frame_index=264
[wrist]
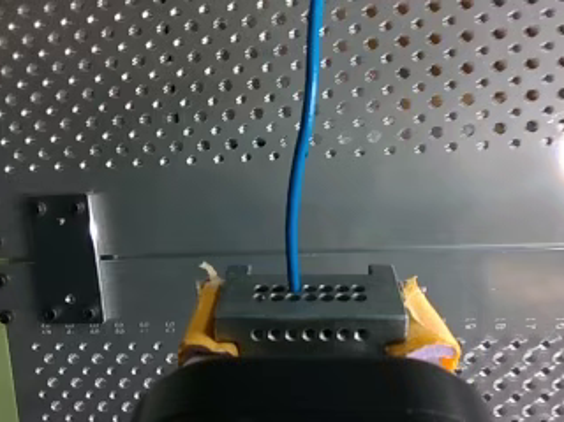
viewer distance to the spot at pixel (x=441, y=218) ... 36.0cm
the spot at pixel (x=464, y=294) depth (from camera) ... 36.5cm
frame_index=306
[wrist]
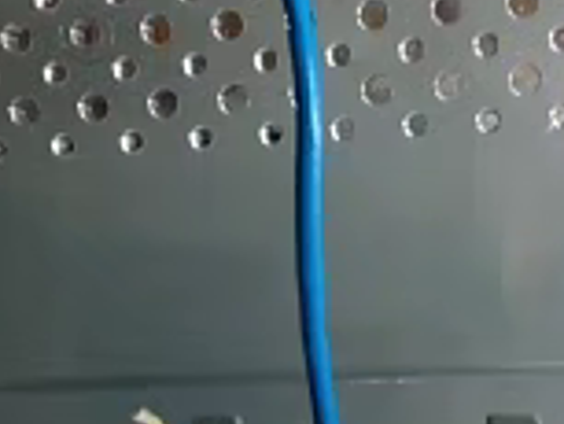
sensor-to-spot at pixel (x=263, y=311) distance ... 31.7cm
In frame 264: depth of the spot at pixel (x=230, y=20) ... 36.2cm
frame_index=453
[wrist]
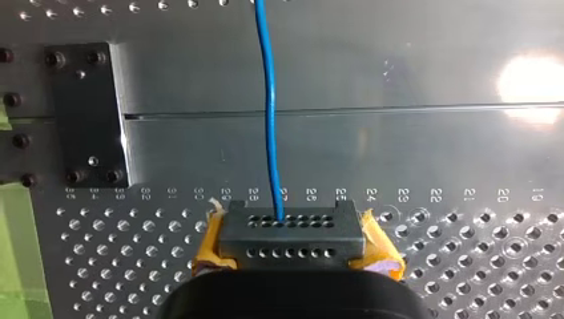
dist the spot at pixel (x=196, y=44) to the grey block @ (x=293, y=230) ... 18.6cm
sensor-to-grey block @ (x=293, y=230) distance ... 11.3cm
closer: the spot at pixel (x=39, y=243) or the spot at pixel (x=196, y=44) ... the spot at pixel (x=196, y=44)
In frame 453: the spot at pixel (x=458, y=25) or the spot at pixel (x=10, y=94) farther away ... the spot at pixel (x=10, y=94)
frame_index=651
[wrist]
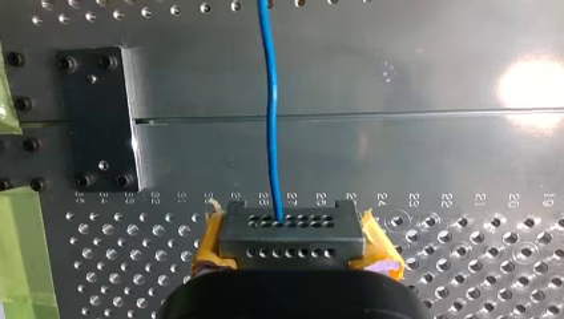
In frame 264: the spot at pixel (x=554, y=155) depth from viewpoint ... 34.3cm
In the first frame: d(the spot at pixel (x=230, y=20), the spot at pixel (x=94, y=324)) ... 24.6cm
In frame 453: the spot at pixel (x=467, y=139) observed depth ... 24.7cm
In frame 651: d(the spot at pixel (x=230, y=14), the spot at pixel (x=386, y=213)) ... 16.3cm
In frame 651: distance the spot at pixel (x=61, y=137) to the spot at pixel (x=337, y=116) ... 19.8cm
